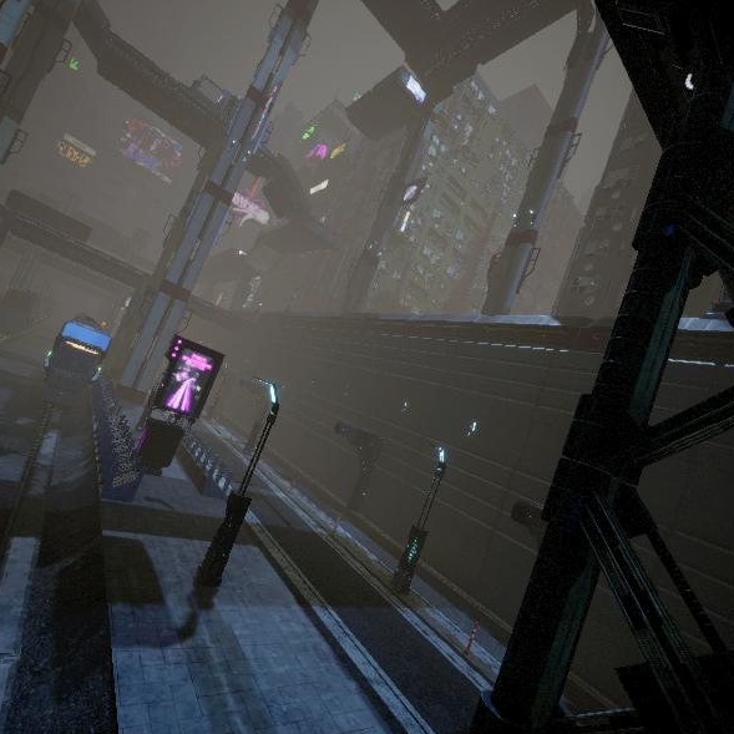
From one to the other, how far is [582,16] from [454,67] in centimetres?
1210

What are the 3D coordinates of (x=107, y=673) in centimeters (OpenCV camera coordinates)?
(-459, 543, 684)

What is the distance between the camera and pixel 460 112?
6298 cm

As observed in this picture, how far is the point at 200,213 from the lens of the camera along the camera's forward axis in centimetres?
3284

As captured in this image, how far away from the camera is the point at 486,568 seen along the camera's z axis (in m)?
17.7

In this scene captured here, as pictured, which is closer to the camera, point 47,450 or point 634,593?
point 634,593

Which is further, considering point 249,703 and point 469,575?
point 469,575

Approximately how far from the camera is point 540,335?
20326 millimetres

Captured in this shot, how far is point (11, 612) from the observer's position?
7.61 meters

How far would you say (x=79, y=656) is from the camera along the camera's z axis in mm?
7447

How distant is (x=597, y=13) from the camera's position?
98.6 feet

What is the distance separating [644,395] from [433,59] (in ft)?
155

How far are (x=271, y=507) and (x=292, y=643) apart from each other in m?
10.0

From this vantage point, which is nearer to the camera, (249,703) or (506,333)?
(249,703)

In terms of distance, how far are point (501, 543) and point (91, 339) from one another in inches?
1032

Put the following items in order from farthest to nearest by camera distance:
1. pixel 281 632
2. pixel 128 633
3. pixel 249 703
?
pixel 281 632 → pixel 128 633 → pixel 249 703

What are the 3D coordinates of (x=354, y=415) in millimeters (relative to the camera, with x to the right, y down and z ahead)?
(-931, 3522, 28638)

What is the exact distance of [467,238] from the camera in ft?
221

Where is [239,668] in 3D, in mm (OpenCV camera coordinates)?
(-2613, 6183, 7967)

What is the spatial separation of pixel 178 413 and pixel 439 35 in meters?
41.8

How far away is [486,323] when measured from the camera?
2322cm

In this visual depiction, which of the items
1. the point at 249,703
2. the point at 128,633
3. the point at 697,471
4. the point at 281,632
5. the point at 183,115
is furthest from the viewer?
the point at 183,115

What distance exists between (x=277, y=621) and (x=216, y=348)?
5620 cm
